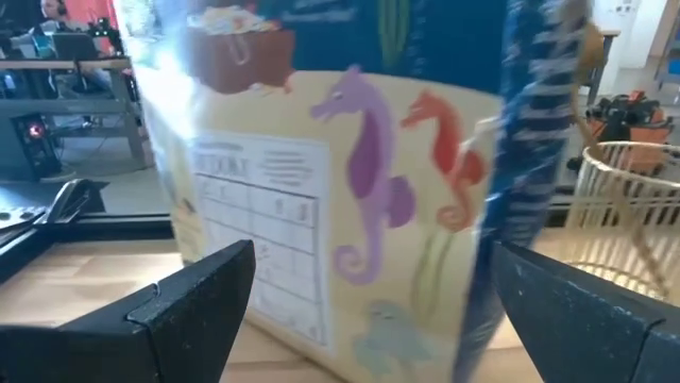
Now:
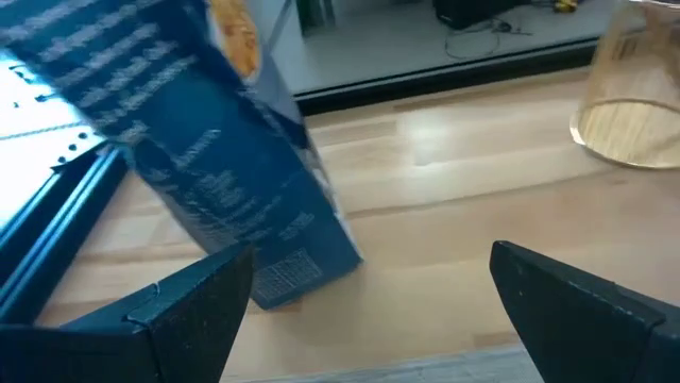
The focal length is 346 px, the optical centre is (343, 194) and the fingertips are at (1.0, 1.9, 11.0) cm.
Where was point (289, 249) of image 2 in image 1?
out of view
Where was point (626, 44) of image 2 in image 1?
[592, 213]
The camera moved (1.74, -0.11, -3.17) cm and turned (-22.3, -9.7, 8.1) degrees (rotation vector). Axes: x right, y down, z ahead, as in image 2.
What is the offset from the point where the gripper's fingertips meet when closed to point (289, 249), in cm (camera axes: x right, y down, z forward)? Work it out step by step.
Same point in image 1: out of view, so can't triangulate
Depth by eye ≈ 16.9 cm
Right of the camera = (x - centre x) × depth / focal length = (289 - 343) × 16.9 / 346 = -2.6 cm
Down from the camera = (y - centre y) × depth / focal length = (249 - 194) × 16.9 / 346 = 2.7 cm
Offset = (right, down, depth) - fingertips = (-2.6, 2.7, 16.9) - (1.0, 1.9, 11.0) = (-3.6, 0.8, 5.9) cm
Between the fingers? no
